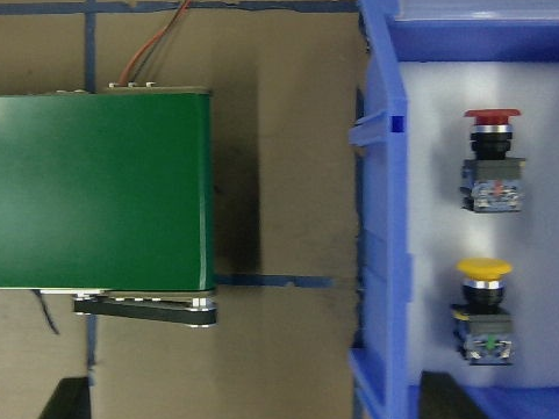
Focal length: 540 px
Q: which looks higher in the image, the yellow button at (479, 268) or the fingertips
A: the yellow button at (479, 268)
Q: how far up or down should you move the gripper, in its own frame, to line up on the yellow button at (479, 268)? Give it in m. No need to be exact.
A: 0.02 down
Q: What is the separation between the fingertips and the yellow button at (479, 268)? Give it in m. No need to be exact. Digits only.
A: 0.31
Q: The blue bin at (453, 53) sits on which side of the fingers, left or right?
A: right
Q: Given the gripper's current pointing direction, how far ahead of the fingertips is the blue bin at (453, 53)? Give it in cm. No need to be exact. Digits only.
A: 28
